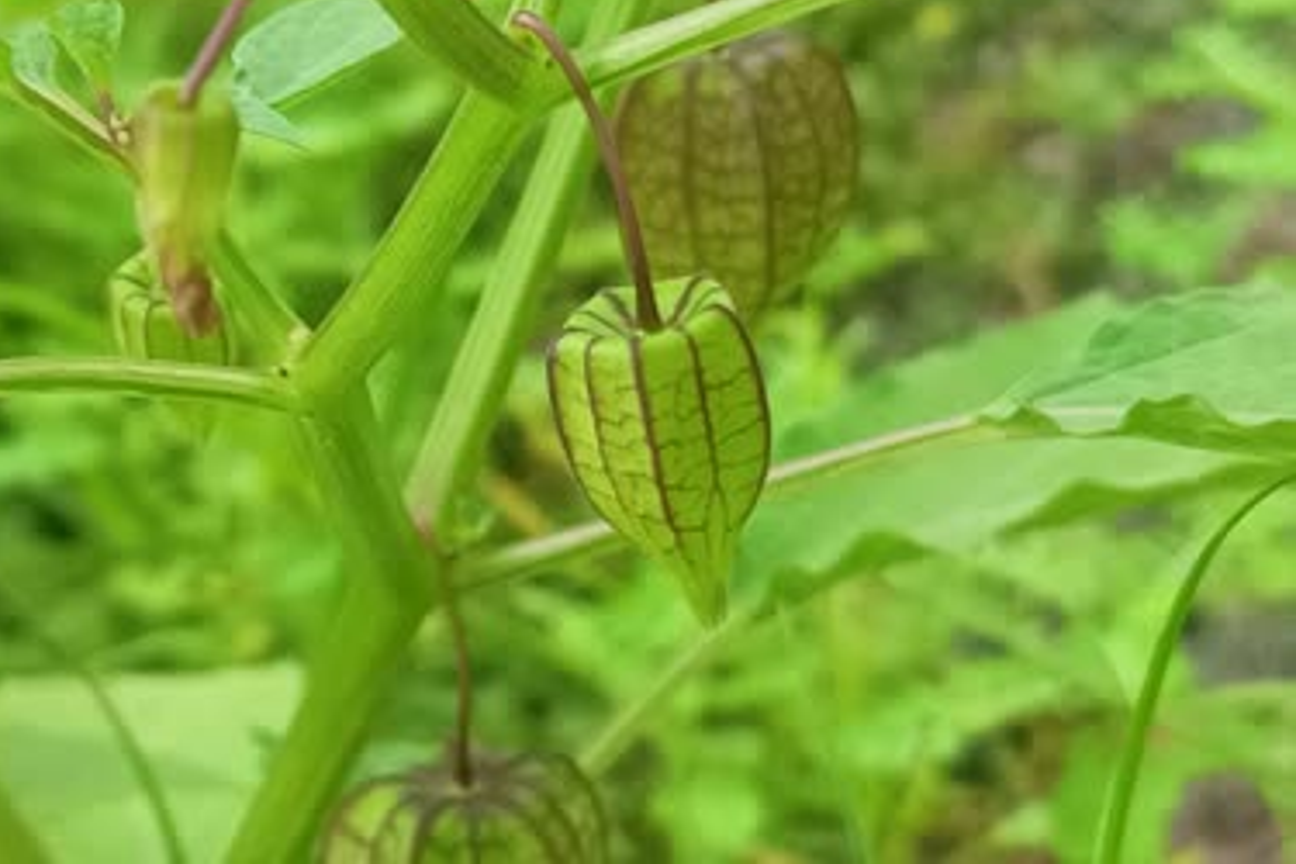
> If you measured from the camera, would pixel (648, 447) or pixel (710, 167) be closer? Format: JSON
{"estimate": "pixel (648, 447)"}
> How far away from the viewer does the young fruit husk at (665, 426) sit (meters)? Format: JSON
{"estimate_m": 0.269}
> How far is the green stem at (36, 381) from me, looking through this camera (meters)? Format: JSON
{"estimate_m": 0.273}
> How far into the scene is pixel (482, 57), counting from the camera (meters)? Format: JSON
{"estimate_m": 0.252}
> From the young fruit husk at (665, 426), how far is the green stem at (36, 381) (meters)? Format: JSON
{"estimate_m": 0.045}
